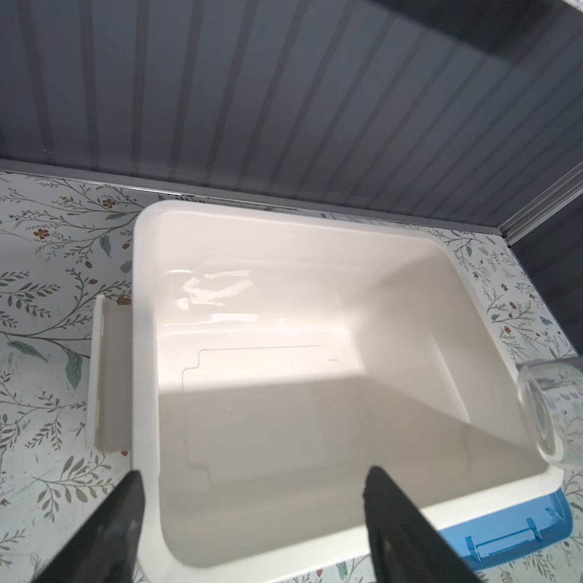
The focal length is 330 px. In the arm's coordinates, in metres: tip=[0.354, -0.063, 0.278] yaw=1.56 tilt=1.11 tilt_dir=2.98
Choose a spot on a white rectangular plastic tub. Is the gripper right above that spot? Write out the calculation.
White rectangular plastic tub: at (320, 362)
Going straight down, the gripper lands at: (163, 532)
Gap right in the image ≈ 0.177 m
Gap up in the image ≈ 0.175 m
Image right, in the arm's axes = (cos(yaw), sin(yaw)) = (cos(1.56), sin(1.56)) = (0.011, 1.000)
Image up, in the arm's axes = (-sin(yaw), cos(yaw)) = (-1.000, 0.011)
Move = gap right · image right + gap up · image up = 0.177 · (0.011, 1.000) + 0.175 · (-1.000, 0.011) = (-0.173, 0.179) m
New position = tip + move = (0.354, -0.063) + (-0.173, 0.179) = (0.181, 0.116) m
Length of the move = √((-0.173)² + 0.179²) = 0.249 m
Lined up (within 0.02 m)? 0.249 ≥ 0.02, so no
